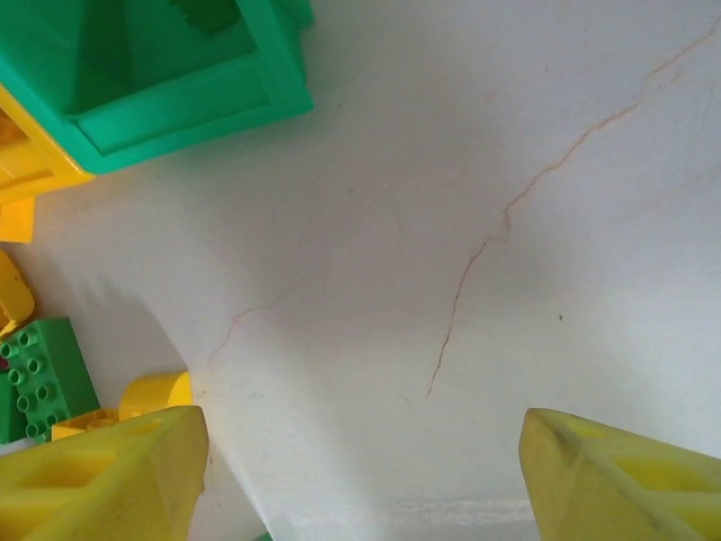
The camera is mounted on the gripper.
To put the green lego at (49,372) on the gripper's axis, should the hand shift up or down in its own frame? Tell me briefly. It's down in the gripper's frame.
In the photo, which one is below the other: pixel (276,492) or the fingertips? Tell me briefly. In the photo, pixel (276,492) is below the fingertips.
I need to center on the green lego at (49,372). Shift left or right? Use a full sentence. The green lego at (49,372) is positioned to the gripper's left.
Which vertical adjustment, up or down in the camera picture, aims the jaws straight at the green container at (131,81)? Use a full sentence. To point right at the green container at (131,81), the image-frame shift for the gripper is up.
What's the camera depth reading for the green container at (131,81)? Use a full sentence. From the viewpoint of this photo, the green container at (131,81) is 9.5in away.
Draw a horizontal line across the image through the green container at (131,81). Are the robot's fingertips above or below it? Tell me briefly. The robot's fingertips appear below the green container at (131,81) in the image.
